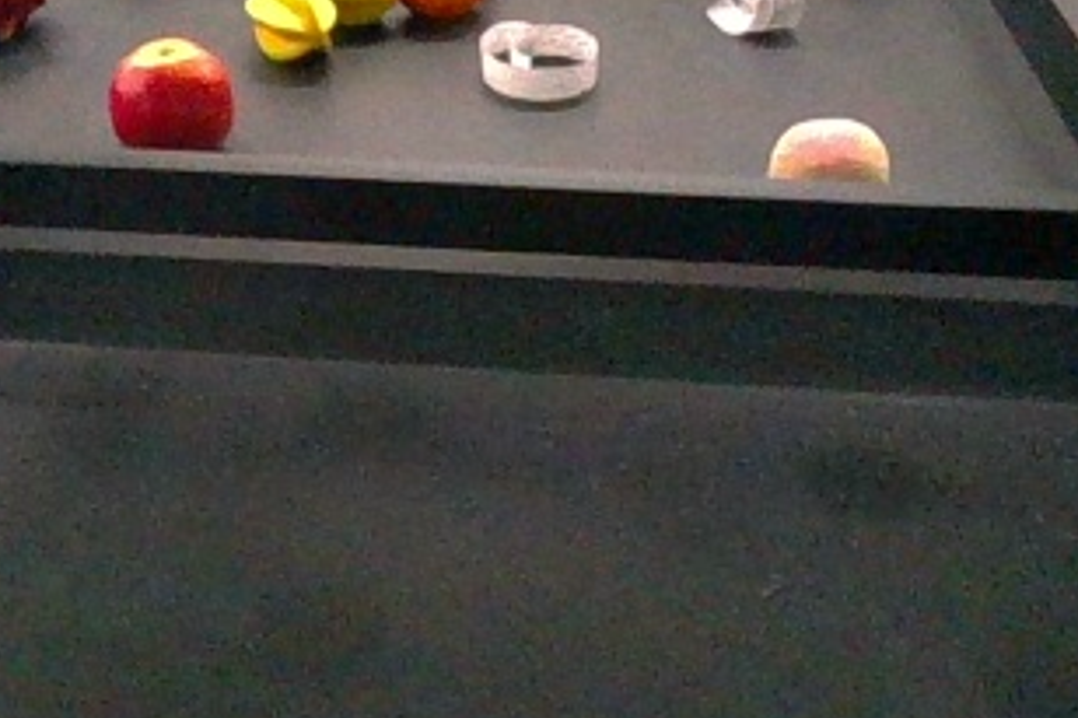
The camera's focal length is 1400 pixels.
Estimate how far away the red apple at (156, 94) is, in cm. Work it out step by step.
Real span ≈ 9.1 cm
Edges: (110, 94), (232, 94)
Span in the image = 232 − 110 = 122 px
Depth = focal length × real span / span in the image = 1400 × 9.1 / 122 = 104.4 cm
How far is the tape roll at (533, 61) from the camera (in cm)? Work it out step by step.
Real span ≈ 9.2 cm
Edges: (484, 63), (596, 63)
Span in the image = 596 − 484 = 112 px
Depth = focal length × real span / span in the image = 1400 × 9.2 / 112 = 115.0 cm
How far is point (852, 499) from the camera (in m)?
0.72
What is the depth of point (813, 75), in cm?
115.9
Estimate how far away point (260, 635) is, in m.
0.66
